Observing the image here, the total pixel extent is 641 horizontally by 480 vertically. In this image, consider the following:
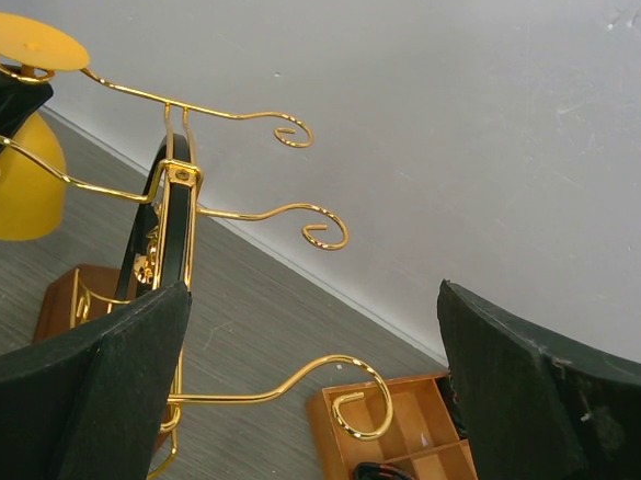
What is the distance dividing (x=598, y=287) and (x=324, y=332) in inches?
14.13

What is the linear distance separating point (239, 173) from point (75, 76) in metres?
0.267

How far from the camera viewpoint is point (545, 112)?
0.449 meters

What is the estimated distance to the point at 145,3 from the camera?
50.7 centimetres

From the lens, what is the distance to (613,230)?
1.636ft

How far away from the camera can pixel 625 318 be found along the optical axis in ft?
1.838

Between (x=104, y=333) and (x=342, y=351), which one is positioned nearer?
(x=104, y=333)

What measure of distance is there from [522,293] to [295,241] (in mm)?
327

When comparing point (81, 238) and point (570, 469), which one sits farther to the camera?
point (81, 238)

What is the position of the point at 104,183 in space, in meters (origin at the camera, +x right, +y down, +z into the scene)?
(-0.295, -0.077, 0.583)

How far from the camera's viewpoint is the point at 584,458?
68 mm

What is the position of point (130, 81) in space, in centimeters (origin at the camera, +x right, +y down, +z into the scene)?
(-25.6, -21.4, 57.4)

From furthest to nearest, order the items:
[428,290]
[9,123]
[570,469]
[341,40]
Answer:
[428,290] → [341,40] → [9,123] → [570,469]

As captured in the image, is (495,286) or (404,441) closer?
(404,441)

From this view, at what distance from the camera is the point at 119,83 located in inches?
22.89

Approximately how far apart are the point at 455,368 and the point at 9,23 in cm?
38.0

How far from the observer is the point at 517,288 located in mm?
583

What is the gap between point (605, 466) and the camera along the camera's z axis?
65mm

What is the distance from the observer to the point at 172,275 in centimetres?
20.6

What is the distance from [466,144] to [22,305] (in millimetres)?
508

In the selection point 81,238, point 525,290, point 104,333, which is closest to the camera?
point 104,333

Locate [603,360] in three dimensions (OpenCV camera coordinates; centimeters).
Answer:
(5.3, 2.2, 8.0)

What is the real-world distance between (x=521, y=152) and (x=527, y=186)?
44 mm
